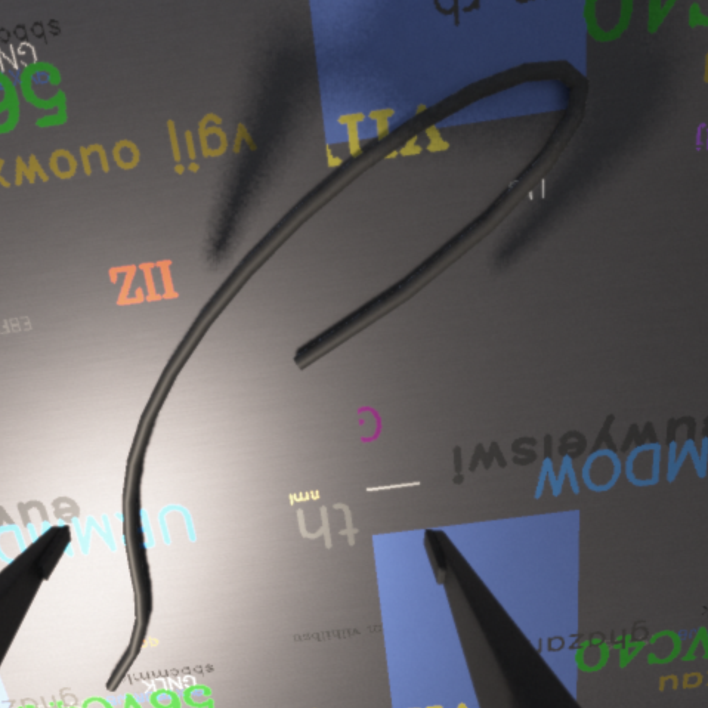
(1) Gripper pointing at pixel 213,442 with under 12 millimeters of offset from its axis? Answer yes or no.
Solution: No.
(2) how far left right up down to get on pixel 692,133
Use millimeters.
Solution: Right: 145 millimeters / up: 101 millimeters.
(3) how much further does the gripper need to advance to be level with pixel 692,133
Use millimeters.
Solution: 73 millimeters.
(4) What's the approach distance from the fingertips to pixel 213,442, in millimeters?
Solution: 71 millimeters.
